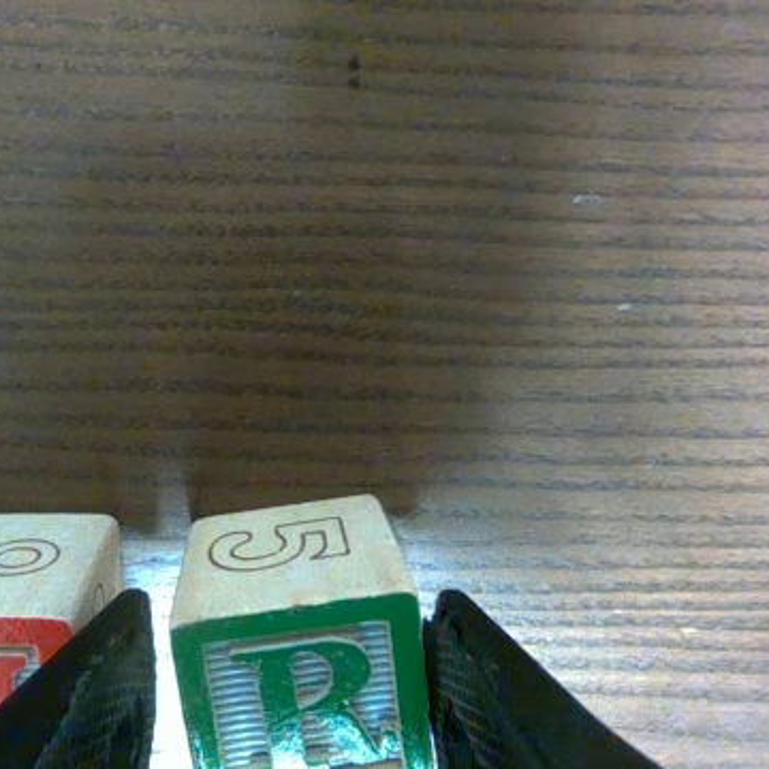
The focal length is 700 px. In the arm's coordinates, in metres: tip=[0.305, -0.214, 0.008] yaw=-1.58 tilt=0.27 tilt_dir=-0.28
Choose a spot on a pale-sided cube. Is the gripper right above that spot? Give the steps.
Pale-sided cube: pixel (295, 618)
Going straight down, the gripper lands at: (278, 630)
Error right in the image: about 0.001 m
Error up in the image: about 0.008 m
Image right, in the arm's axes = (cos(yaw), sin(yaw)) = (cos(-1.58), sin(-1.58)) = (-0.009, -1.000)
Image up, in the arm's axes = (-sin(yaw), cos(yaw)) = (1.000, -0.009)
Move = error right * image right + error up * image up = 0.001 * (-0.009, -1.000) + 0.008 * (1.000, -0.009) = (0.008, -0.001) m
New position = tip + move = (0.305, -0.214) + (0.008, -0.001) = (0.313, -0.215) m
Distance to move = sqrt(0.008^2 + (-0.001)^2) = 0.008 m
Lined up (within 0.02 m)? 0.008 < 0.02, so yes
